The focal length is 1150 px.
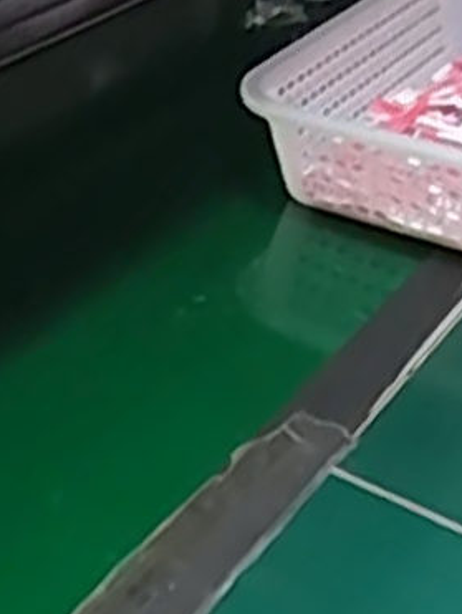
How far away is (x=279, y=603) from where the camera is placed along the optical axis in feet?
1.626

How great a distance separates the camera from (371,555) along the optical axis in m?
0.517

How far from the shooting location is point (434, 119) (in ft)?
2.742

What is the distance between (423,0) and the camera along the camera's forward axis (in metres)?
0.939

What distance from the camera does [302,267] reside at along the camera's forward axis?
2.568ft

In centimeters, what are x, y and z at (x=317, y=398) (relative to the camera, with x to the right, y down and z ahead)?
(5.3, 5.6, 69.9)

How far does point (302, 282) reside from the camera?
2.578 feet

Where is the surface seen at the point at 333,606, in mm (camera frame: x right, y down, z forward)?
(45, 132, 496)

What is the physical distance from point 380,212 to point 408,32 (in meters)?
0.247

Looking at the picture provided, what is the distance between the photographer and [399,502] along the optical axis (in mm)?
542

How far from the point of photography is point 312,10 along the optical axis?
43.71 inches

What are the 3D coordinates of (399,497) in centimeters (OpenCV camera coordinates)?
(8.1, 9.2, 54.4)

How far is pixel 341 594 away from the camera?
1.638ft
